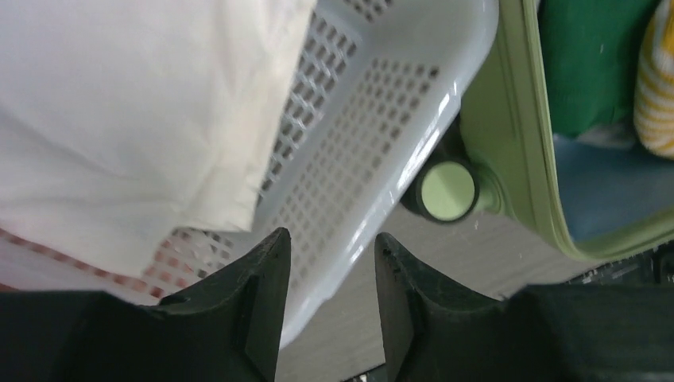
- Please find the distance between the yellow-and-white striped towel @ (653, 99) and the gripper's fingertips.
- 244 millimetres.
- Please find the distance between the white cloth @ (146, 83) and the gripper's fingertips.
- 162 millimetres.
